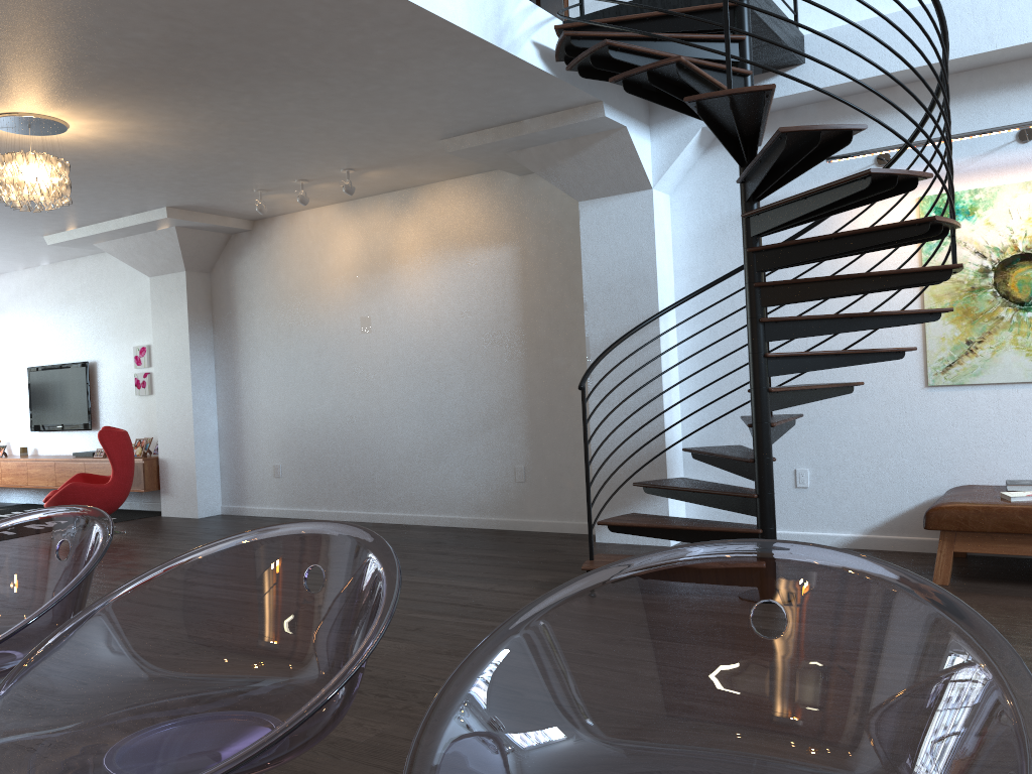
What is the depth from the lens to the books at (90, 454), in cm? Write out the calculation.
Edges: (72, 454), (105, 454)
Real size across the line of sight ≈ 39.0 cm
Size in the image = 105 − 72 = 33 px
Focal length ≈ 890 px
Distance from the camera = focal length × real size / size in the image = 890 × 39.0 / 33 = 1051.8 cm
